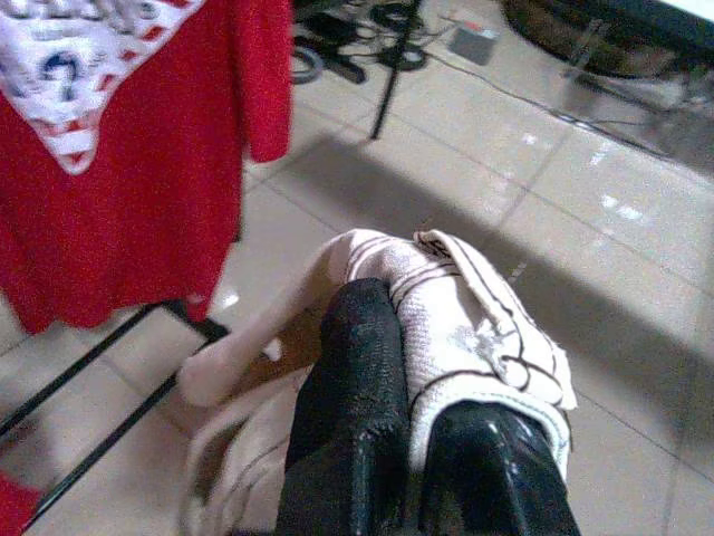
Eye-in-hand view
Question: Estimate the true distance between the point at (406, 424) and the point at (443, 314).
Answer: Approximately 23 millimetres.

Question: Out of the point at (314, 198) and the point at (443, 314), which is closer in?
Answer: Pretty sure it's the point at (443, 314).

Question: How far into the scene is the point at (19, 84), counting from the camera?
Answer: 381 millimetres or so.

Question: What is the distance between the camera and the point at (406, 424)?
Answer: I'd estimate 60 millimetres.

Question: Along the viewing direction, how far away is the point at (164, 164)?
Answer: It's roughly 476 millimetres from the lens.

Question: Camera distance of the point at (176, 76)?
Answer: It's about 413 millimetres away.

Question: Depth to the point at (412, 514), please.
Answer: Maybe 62 millimetres.

